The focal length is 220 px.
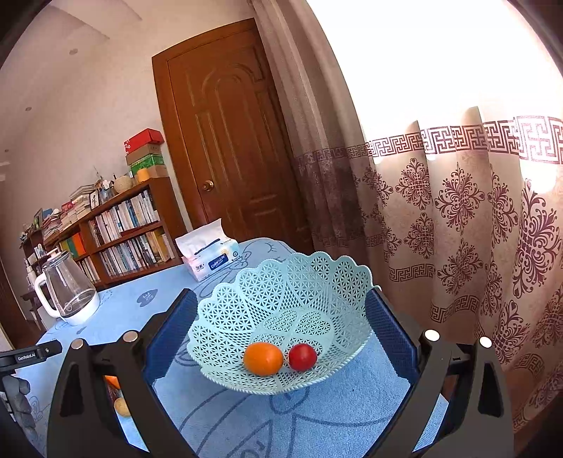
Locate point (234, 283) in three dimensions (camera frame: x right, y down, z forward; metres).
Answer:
(-0.065, 0.076, 0.303)

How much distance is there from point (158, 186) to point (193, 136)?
15.69 inches

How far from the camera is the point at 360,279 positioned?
0.772 feet

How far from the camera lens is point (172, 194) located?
1.305 metres

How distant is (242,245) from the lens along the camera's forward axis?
569mm

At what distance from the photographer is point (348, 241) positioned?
966 mm

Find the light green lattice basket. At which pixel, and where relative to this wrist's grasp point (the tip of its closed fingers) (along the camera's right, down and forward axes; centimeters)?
(306, 282), offset (3.8, 3.7, 17.5)

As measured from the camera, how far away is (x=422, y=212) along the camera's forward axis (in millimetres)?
531

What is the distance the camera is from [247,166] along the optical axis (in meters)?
1.326

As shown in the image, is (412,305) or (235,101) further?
(235,101)

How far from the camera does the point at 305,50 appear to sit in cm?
72.5

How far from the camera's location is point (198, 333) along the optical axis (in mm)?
220

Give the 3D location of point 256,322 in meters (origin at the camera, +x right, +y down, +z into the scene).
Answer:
(-0.031, 0.125, 0.277)

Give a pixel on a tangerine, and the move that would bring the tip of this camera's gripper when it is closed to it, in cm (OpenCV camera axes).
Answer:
(263, 358), offset (-1.7, 8.6, 5.4)

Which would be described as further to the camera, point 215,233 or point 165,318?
point 215,233

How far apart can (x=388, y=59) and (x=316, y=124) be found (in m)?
0.456

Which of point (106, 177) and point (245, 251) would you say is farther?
point (106, 177)

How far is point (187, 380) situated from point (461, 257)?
0.552m

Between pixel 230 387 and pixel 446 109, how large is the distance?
572mm

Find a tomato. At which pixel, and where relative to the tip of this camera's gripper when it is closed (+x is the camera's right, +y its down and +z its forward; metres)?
[302, 356], offset (0.021, 0.082, 0.051)
